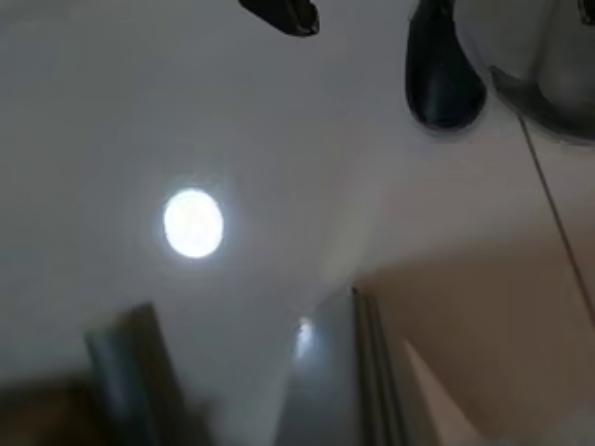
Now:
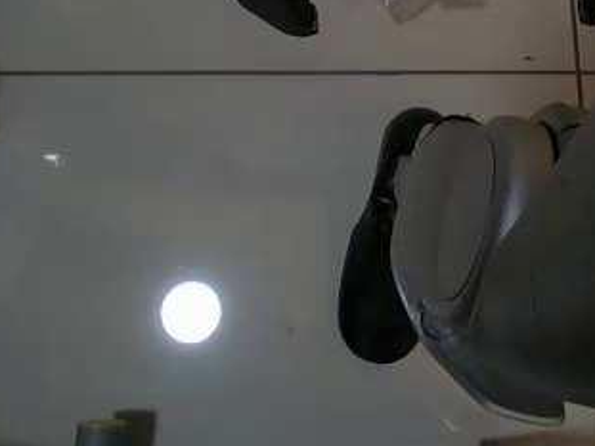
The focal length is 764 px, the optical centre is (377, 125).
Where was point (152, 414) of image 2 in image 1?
[149, 305]
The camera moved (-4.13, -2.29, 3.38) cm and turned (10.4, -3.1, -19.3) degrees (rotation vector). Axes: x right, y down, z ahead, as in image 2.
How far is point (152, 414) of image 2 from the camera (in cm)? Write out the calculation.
Match in image 1: (149, 305)
Lens distortion: small
Corrected for the turn = (149, 305) rotated by (-10.4, 3.1, 19.3) degrees = (111, 368)
Parallax in y = 368 - 414 = -46 px
Pixels from centre = 368 - 125 = 243 px
Depth = (focal length * move down - pixels from centre * move ahead) / parallax = (764 * (-2.29) - 243 * 3.38) / (-46) = (-1749.56 - 821.34) / (-46) = -2570.9 / (-46) = 55.9 cm
